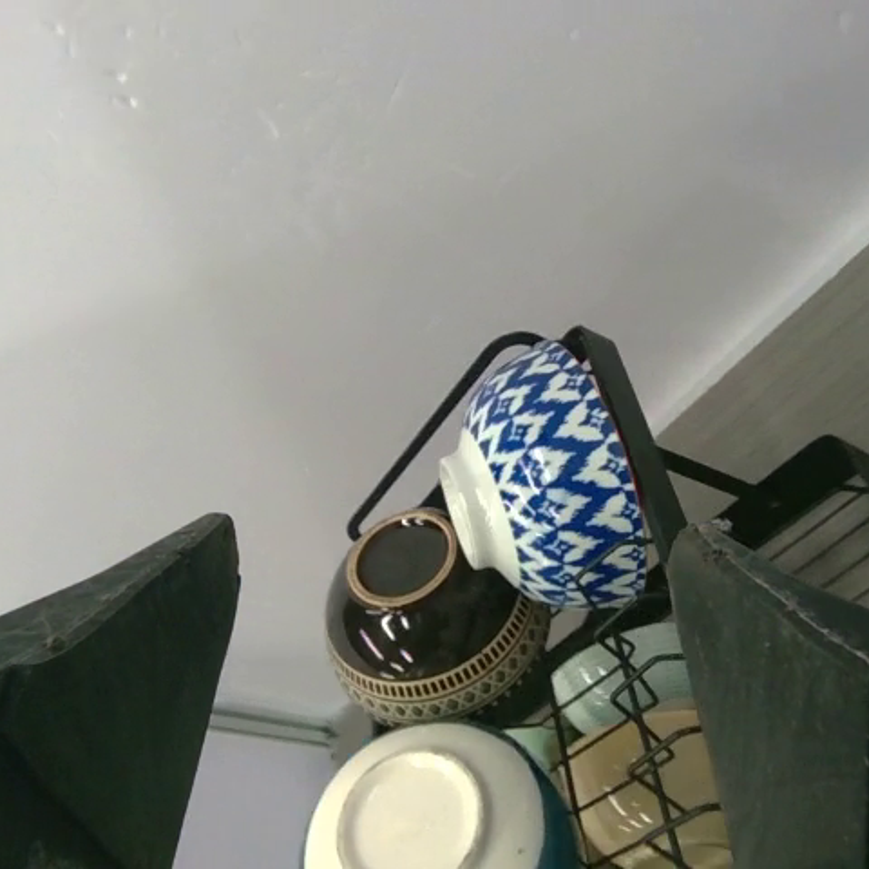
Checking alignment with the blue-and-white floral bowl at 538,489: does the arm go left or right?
Right.
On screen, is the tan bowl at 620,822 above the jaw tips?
Nope.
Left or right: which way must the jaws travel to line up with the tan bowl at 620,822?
Right.
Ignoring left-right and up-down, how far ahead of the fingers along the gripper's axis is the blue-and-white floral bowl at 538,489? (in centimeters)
8.8 cm.
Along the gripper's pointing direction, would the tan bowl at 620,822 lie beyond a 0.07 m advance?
Nope.
